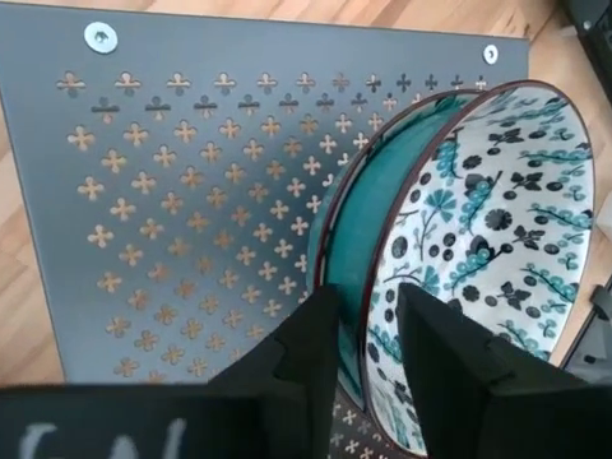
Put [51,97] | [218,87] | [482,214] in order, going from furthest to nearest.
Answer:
1. [482,214]
2. [218,87]
3. [51,97]

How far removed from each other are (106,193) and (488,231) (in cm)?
15.0

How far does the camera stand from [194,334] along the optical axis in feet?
0.53

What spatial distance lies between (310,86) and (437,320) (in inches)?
4.60

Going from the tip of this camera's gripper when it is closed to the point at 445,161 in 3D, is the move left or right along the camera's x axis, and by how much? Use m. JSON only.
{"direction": "right", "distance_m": 0.036}

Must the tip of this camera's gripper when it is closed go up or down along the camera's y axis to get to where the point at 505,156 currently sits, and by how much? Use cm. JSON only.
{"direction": "up", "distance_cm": 4.8}

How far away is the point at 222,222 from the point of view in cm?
16.0

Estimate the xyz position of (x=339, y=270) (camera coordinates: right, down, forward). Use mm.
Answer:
(9, 10, 104)

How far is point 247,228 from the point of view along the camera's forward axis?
16.4 cm

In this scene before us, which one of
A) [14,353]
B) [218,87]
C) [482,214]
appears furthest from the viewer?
[14,353]

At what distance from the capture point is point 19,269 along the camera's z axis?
26.4cm

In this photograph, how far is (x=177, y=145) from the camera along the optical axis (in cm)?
14.9

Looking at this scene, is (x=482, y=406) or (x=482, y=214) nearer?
(x=482, y=406)

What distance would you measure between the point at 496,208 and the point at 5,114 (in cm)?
17.6

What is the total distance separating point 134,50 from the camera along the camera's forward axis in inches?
5.48

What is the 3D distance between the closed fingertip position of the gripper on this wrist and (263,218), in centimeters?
7.1

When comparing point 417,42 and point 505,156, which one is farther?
point 417,42

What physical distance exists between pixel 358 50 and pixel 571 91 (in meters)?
0.41

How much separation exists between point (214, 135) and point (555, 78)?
1.444 ft

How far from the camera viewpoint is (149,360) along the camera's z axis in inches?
6.14

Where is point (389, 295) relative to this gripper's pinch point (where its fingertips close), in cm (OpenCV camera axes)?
(1.7, 0.7, 5.8)

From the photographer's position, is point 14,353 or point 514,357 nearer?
point 514,357

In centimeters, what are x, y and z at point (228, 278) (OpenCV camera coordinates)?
(-3.0, 1.9, 16.4)

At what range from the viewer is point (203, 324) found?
162 mm

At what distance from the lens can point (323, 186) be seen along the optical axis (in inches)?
6.86

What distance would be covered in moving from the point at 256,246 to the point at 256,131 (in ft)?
0.15

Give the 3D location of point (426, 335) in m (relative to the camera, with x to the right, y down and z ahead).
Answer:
(0.024, 0.021, 0.081)
